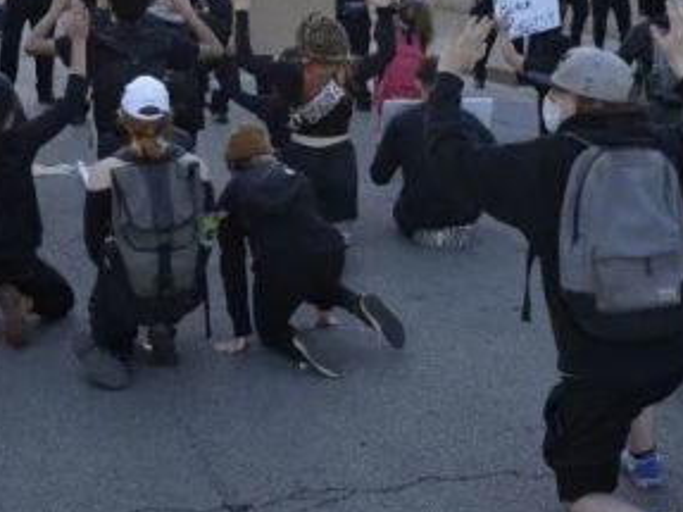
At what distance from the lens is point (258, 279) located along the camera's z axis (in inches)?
242

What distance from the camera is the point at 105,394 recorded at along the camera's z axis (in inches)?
227

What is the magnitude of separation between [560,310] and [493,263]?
3.98m

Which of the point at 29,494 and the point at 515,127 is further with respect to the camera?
the point at 515,127

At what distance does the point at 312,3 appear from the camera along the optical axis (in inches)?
366

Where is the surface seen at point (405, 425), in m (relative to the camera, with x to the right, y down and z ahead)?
(0.25, 0.67, 5.38)

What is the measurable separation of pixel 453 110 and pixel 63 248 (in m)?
4.63

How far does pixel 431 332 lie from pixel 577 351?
8.70 feet

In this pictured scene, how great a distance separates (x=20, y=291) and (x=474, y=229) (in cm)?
320

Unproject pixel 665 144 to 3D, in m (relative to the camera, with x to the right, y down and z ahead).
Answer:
(1.01, -0.35, 4.19)

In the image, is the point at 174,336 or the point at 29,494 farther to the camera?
the point at 174,336

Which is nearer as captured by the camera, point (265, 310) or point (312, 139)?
point (265, 310)

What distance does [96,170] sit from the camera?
576cm

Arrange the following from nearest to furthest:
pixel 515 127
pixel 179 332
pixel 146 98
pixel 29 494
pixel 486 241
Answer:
pixel 29 494, pixel 146 98, pixel 179 332, pixel 486 241, pixel 515 127

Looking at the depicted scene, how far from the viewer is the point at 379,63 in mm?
8754

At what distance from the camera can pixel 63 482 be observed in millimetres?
4835

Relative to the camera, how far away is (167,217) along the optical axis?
567 centimetres

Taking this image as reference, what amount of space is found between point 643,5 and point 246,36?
3.21 m

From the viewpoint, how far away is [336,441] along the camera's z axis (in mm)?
5209

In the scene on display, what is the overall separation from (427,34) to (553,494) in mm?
5500

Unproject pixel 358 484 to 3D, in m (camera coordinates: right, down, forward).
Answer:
(0.06, 0.80, 4.80)

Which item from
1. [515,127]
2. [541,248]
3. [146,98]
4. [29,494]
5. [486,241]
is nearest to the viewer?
[541,248]

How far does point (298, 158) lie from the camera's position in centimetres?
761
